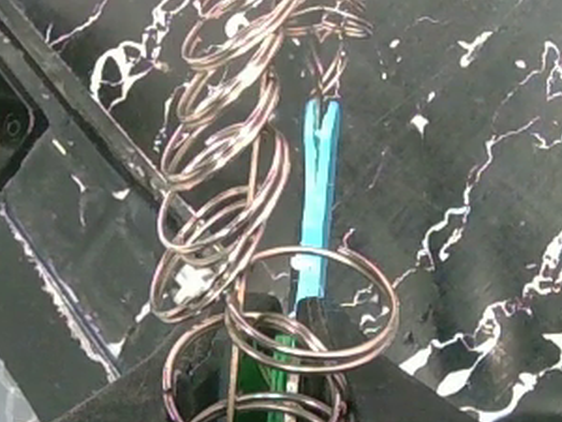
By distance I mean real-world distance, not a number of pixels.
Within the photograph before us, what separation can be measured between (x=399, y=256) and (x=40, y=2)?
23.4 cm

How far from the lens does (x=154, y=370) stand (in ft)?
0.332

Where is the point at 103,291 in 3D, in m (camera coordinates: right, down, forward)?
(-0.085, 0.039, 0.356)

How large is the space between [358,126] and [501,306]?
0.295 feet

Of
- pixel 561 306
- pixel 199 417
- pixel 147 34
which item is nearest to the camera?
pixel 199 417

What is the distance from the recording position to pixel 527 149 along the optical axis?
0.268 meters

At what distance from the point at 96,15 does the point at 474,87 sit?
19.3cm

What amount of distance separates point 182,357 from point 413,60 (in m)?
0.212

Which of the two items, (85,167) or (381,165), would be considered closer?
(381,165)

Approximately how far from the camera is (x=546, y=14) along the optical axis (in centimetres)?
26.8

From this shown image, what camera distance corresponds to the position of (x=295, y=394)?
0.301ft

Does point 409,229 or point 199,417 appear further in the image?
point 409,229

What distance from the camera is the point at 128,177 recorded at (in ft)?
1.160

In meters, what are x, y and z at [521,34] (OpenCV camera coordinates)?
(0.089, -0.065, 0.272)

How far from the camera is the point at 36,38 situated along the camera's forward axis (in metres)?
0.385

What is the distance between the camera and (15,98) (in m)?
0.381

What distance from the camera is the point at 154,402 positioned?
0.089 metres

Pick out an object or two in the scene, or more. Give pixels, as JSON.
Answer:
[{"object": "coil", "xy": [248, 75]}]
